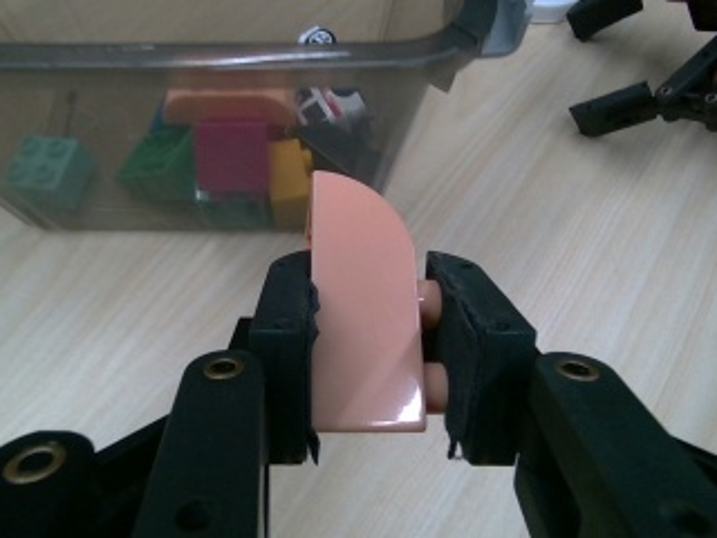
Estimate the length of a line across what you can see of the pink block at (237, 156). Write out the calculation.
Real size: about 2.8 cm
Edges: (196, 156), (267, 156)
Size in pixels = 267 - 196 = 71 px
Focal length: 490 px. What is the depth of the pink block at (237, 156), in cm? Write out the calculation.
Distance from the camera = focal length * real size / size in pixels = 490 * 2.8 / 71 = 19.3 cm
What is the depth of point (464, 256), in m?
0.258
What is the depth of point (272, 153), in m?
0.191
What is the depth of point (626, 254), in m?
0.260
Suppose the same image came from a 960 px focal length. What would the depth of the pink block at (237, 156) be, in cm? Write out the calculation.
Distance from the camera = focal length * real size / size in pixels = 960 * 2.8 / 71 = 37.9 cm
